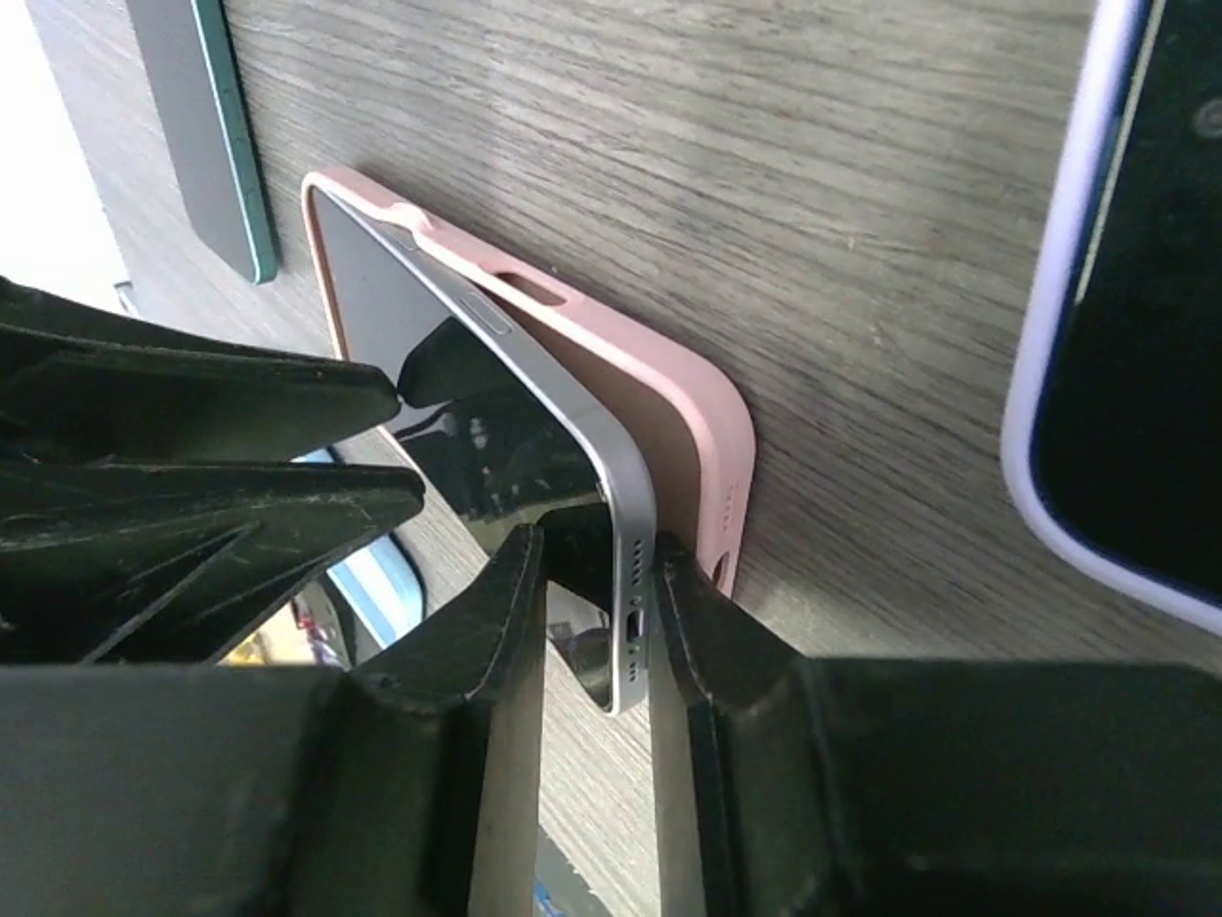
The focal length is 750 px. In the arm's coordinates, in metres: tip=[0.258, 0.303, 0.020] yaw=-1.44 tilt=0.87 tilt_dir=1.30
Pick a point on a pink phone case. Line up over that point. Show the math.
Pink phone case: at (684, 415)
Where the gripper would land: (648, 519)
Gap right in the picture ≈ 0.020 m
Gap up in the picture ≈ 0.040 m
Picture right, in the arm's axes = (cos(yaw), sin(yaw)) = (cos(-1.44), sin(-1.44)) = (0.130, -0.991)
Picture up, in the arm's axes = (-sin(yaw), cos(yaw)) = (0.991, 0.130)
Move = gap right * picture right + gap up * picture up = 0.020 * (0.130, -0.991) + 0.040 * (0.991, 0.130) = (0.042, -0.015) m
Goal = tip + move = (0.258, 0.303) + (0.042, -0.015) = (0.300, 0.288) m
Distance to move = sqrt(0.042^2 + (-0.015)^2) = 0.045 m
Already lined up (within 0.02 m)? 0.045 >= 0.02, so no
